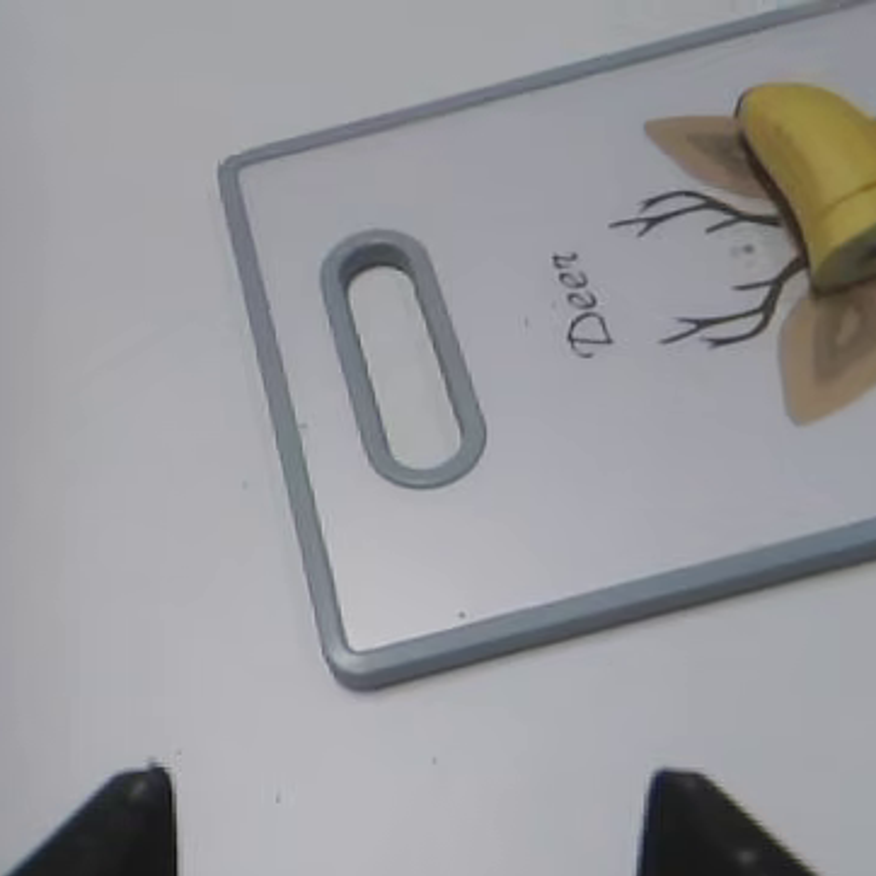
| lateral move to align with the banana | 14.3cm right |
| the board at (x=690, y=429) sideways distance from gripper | 9.3cm right |
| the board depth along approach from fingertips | 25.3cm |
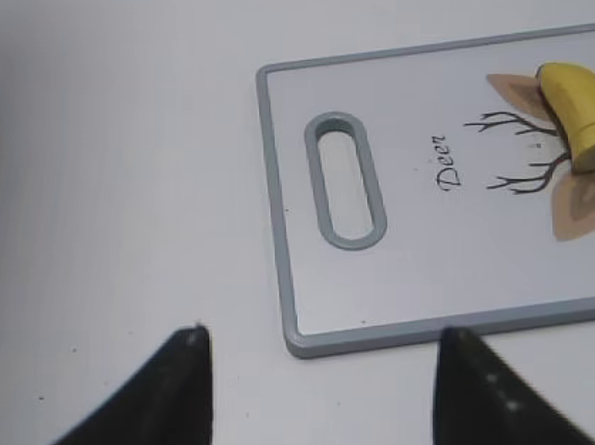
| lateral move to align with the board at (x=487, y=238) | 9.6cm right |
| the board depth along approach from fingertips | 25.2cm |
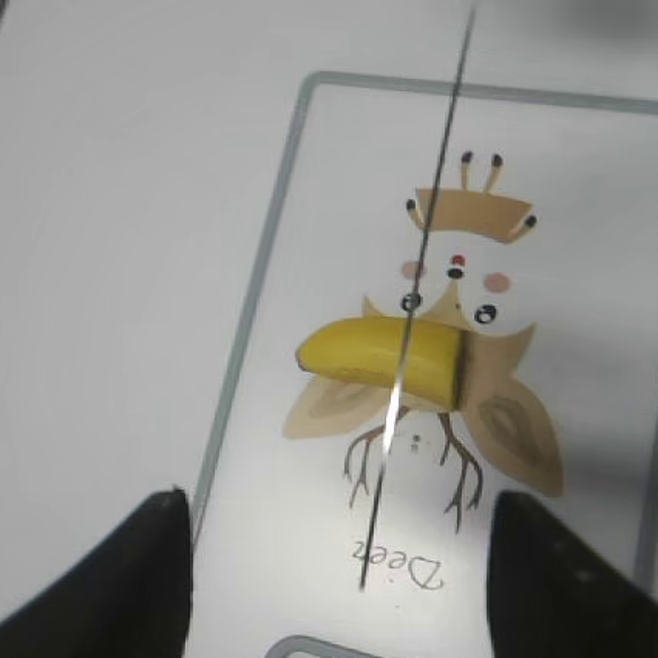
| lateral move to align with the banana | 1.3cm right |
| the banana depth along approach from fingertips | 23.5cm |
